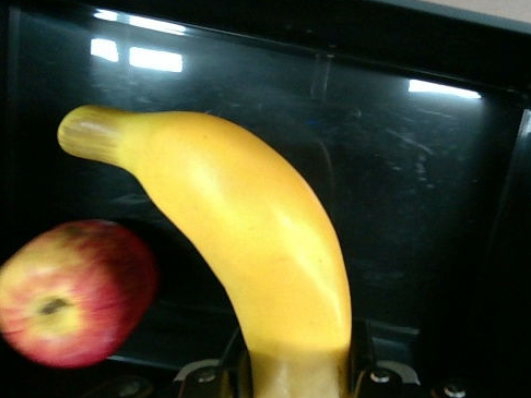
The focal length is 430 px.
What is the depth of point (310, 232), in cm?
12.9
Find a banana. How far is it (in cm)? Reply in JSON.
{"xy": [249, 249], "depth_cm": 12.5}
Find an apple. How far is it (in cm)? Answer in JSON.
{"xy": [70, 293], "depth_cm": 20.0}
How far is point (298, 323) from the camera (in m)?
0.13
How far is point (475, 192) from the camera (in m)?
0.26
